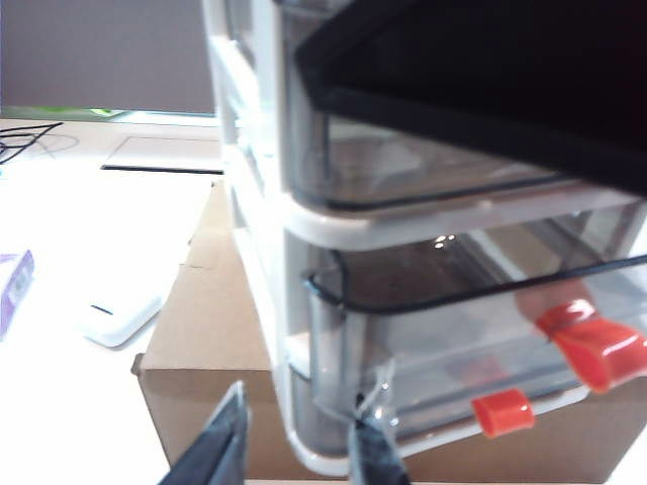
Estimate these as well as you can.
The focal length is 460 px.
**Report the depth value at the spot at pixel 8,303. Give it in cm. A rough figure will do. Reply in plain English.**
37 centimetres, roughly.

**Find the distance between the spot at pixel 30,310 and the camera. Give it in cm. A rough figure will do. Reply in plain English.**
It's roughly 38 centimetres from the lens.

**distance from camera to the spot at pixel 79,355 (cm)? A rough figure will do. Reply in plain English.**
The camera is 34 centimetres from the spot at pixel 79,355.

